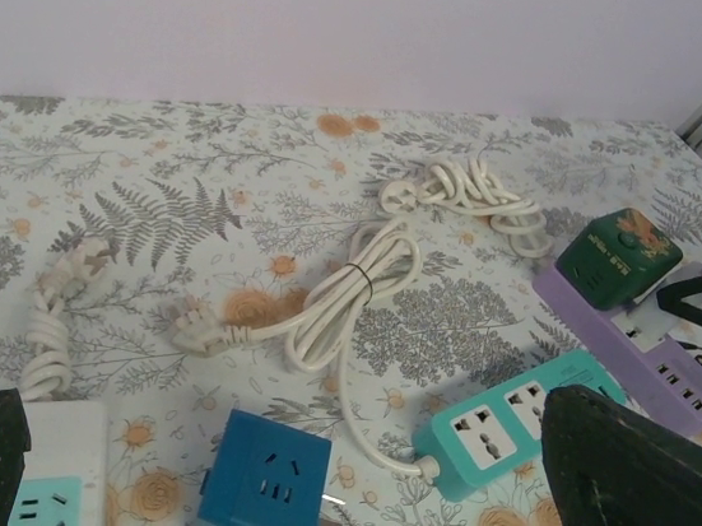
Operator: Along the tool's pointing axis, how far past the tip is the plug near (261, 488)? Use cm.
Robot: Still 12.3 centimeters.
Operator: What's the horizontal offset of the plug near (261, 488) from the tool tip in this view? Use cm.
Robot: About 0.8 centimeters to the left.
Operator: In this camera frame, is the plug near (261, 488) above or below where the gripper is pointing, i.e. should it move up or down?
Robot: Head down to aim at the plug near (261, 488).
